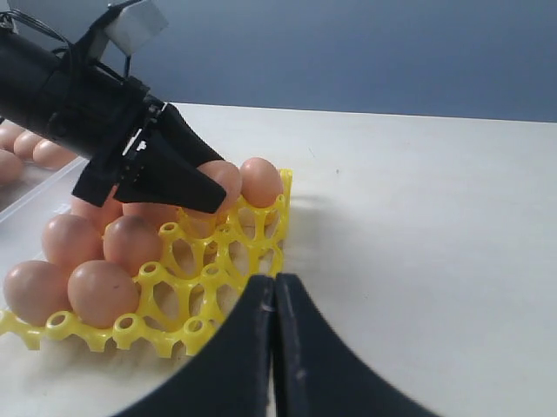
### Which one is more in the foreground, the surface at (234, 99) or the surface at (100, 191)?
surface at (100, 191)

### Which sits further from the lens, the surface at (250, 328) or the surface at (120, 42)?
surface at (120, 42)

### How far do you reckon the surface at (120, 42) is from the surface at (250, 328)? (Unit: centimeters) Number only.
28

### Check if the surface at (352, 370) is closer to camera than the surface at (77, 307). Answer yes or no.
yes

